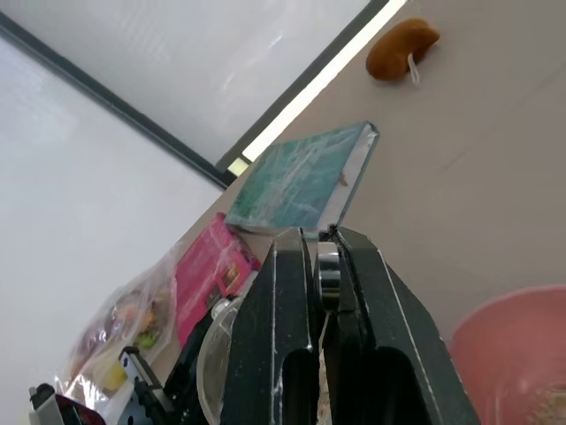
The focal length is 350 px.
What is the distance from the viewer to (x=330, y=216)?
16.15 inches

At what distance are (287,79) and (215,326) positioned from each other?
28.21 inches

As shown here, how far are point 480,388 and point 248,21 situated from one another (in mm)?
764

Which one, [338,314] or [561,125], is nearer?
[338,314]

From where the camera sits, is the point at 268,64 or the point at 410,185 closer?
the point at 410,185

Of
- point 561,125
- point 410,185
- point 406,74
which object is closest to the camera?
point 561,125

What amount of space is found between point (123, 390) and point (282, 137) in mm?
490

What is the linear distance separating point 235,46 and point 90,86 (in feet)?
1.18

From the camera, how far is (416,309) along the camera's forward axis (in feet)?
0.21

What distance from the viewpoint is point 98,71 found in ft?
2.65

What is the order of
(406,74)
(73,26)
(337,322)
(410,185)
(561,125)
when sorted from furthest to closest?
(73,26) > (406,74) > (410,185) > (561,125) > (337,322)

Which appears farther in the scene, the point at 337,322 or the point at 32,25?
the point at 32,25

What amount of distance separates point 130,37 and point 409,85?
630 mm

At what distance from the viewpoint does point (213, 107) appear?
0.85m

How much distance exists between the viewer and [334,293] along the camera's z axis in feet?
0.22

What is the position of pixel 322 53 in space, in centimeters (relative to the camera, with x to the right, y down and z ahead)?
(10.1, -35.3, 77.2)

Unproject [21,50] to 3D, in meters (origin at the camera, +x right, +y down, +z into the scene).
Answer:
(-0.569, -0.359, 0.764)

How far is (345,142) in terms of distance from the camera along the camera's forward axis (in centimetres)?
45.7

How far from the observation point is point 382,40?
0.49 metres

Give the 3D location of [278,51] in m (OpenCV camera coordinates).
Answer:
(0.002, -0.357, 0.774)

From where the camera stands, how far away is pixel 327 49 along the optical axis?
0.77m

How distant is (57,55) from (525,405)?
99.1 cm

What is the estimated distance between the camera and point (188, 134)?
0.89 metres
